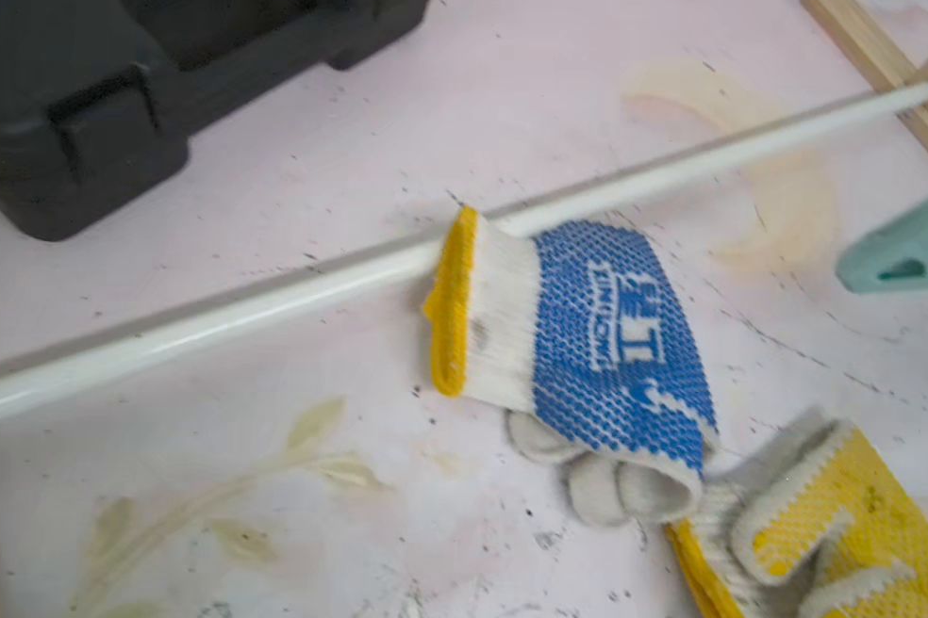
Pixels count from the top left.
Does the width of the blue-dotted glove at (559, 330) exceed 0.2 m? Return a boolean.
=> false
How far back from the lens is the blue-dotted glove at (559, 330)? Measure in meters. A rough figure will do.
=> 0.28 m
